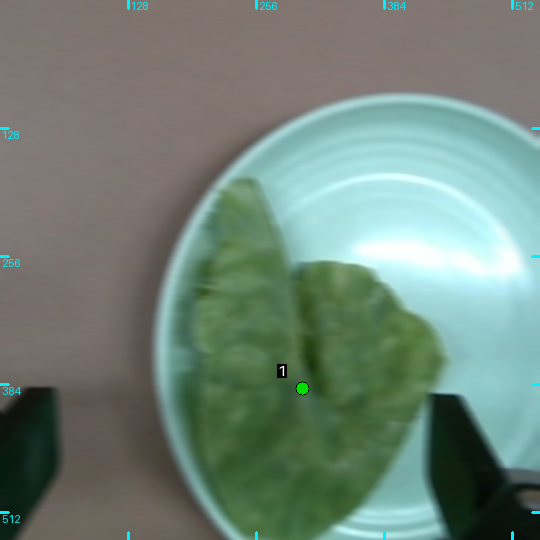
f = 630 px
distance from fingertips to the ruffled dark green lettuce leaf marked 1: 2.5 inches
